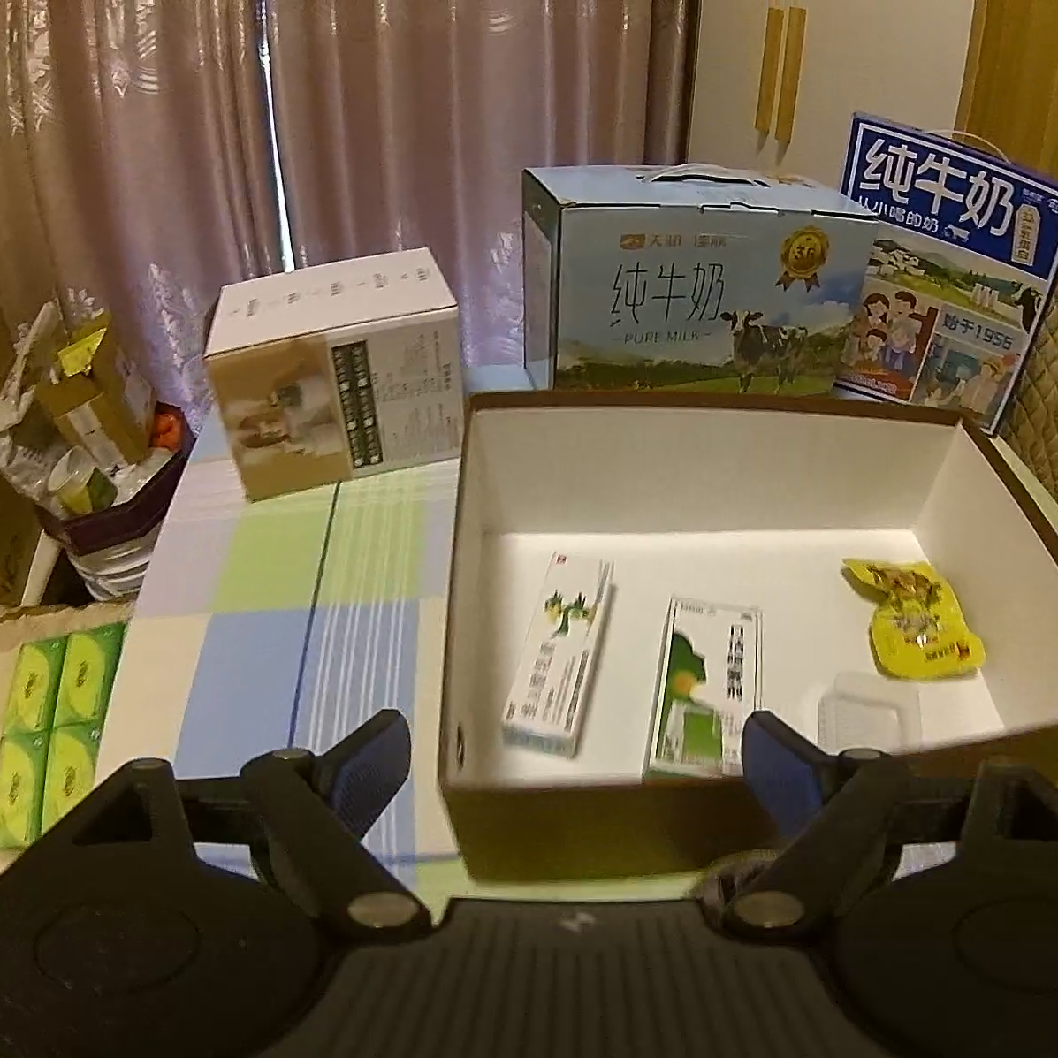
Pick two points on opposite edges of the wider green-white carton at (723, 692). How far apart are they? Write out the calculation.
Real size ≈ 5.1 cm
Endpoints: (666, 684), (758, 698)
Size in pixels = sqrt((758 - 666)^2 + (698 - 684)^2) = 93 px
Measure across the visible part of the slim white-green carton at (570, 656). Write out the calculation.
Real size ≈ 4.1 cm
Endpoints: (524, 645), (595, 662)
Size in pixels = sqrt((595 - 524)^2 + (662 - 645)^2) = 73 px
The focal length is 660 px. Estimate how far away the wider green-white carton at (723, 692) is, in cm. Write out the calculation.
Depth = focal length * real size / size in pixels = 660 * 5.1 / 93 = 36.2 cm
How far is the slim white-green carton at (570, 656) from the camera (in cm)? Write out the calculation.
Depth = focal length * real size / size in pixels = 660 * 4.1 / 73 = 37.1 cm
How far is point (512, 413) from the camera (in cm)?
38.9
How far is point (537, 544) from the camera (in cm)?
45.5
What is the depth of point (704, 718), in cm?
33.2
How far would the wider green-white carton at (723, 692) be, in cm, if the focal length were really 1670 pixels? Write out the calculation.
Depth = focal length * real size / size in pixels = 1670 * 5.1 / 93 = 91.6 cm
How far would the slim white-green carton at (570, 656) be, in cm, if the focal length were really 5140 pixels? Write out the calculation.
Depth = focal length * real size / size in pixels = 5140 * 4.1 / 73 = 288.7 cm
